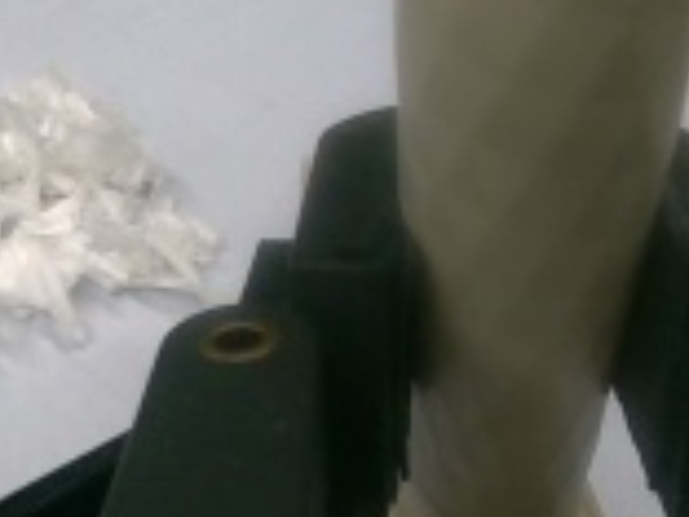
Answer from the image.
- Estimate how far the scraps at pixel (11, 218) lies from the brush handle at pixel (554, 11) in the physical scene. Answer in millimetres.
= 298
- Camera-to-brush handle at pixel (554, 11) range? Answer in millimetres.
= 63
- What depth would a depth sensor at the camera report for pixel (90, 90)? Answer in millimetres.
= 395
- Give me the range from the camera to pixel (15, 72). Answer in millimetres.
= 401
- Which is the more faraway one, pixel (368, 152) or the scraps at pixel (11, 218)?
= scraps at pixel (11, 218)
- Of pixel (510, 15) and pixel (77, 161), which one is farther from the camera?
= pixel (77, 161)
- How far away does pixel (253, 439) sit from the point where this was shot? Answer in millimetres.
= 64
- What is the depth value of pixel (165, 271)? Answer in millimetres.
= 324
